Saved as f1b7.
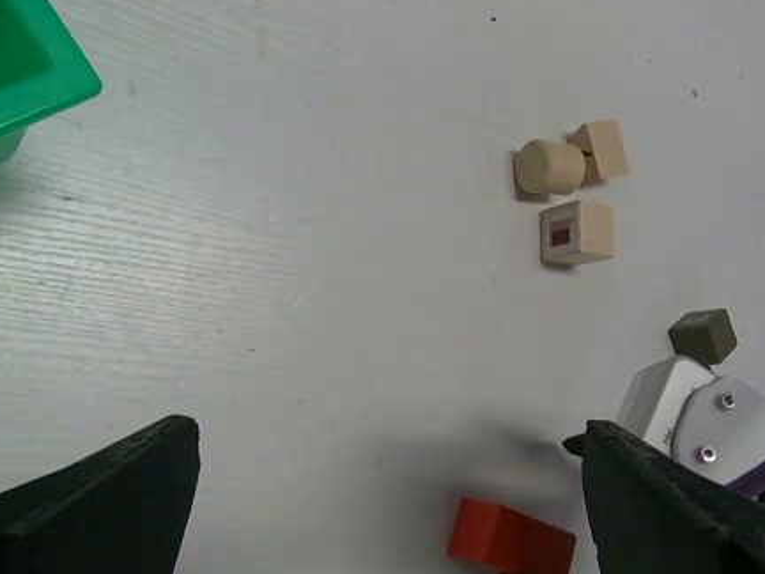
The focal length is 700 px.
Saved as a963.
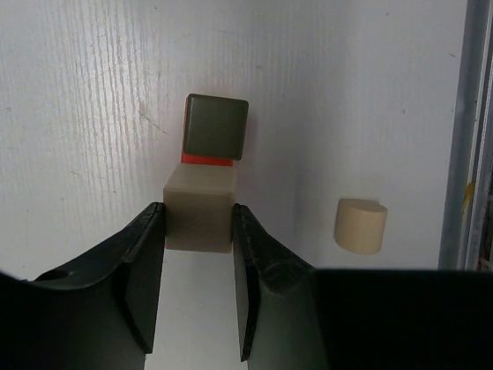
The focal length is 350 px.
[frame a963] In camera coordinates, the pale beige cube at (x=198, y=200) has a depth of 0.140 meters.
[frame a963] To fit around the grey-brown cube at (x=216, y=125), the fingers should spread 0.029 meters.
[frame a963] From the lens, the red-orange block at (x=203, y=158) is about 0.170 meters away.
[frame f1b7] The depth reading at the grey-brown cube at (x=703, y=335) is 0.455 meters.
